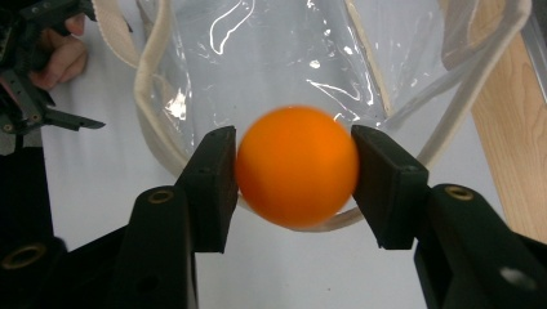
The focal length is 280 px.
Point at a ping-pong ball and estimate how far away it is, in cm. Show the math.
Pixel: (297, 161)
Edge pixels: (253, 124), (339, 209)
Size in the image = sqrt((339 - 253)^2 + (209 - 124)^2) = 121 px
True size: about 4.0 cm
Distance from the camera = focal length * true size / size in the image = 280 * 4.0 / 121 = 9.3 cm
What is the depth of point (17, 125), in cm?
24.0
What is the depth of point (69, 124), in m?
0.24
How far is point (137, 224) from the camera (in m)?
0.06
